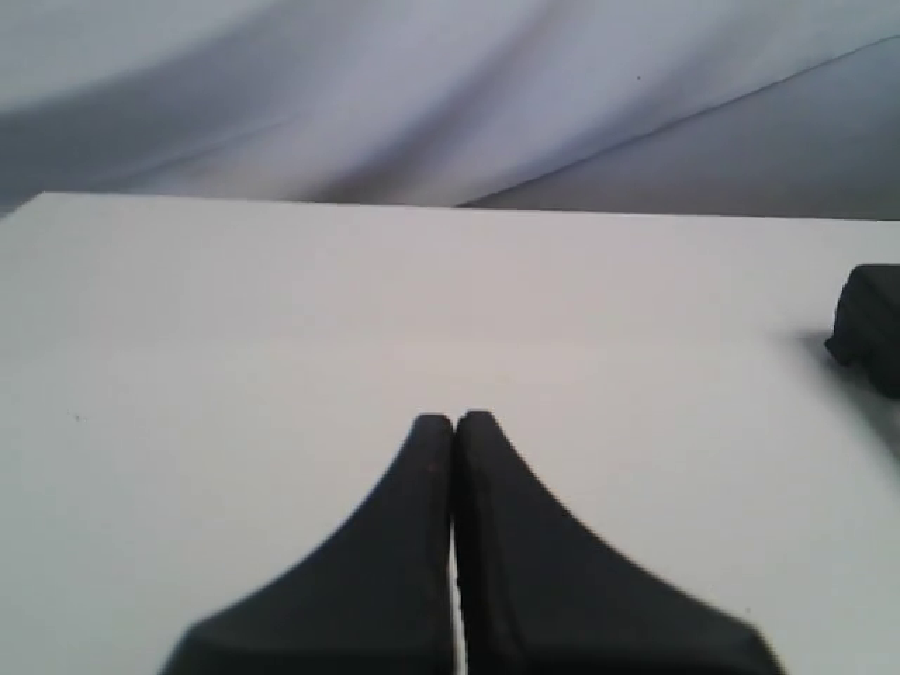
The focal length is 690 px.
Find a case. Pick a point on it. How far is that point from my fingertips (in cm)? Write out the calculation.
Where the fingertips would meet: pixel (457, 490), depth ~ 12.0 cm
Case: pixel (871, 324), depth ~ 43.4 cm
Ahead = object depth - fingertip depth = 43.4 - 12.0 = 31.4 cm
Right of the fingertips ~ 26.1 cm
Down from the fingertips ~ -2.1 cm
Total distance = sqrt(ahead**2 + right**2 + down**2) = sqrt(31.4**2 + 26.1**2 + (-2.1)**2) = 40.9 cm
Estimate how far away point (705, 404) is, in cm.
43.3
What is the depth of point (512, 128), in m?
0.898
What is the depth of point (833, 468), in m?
0.386
